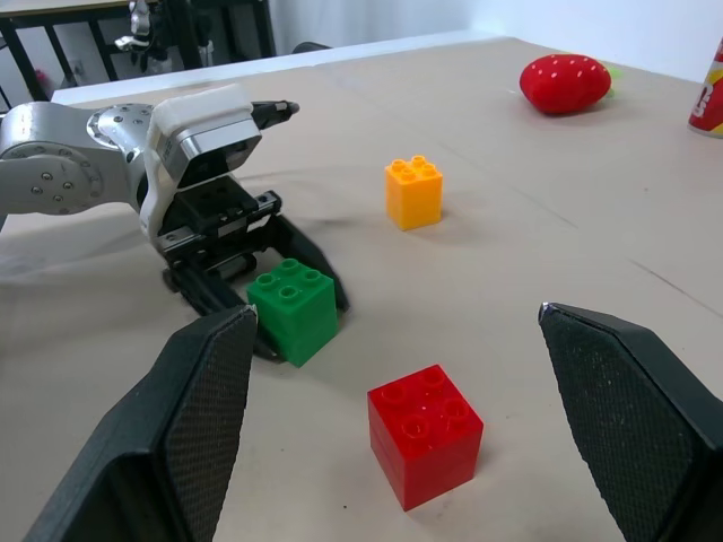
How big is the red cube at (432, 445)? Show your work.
Physical size: about 4.6 cm
Edge pixels: (398, 378), (454, 488)
Size in pixels = sqrt((454 - 398)^2 + (488 - 378)^2) = 123 px
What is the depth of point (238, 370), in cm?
8.9
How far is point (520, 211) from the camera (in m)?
0.327
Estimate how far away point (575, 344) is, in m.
0.087
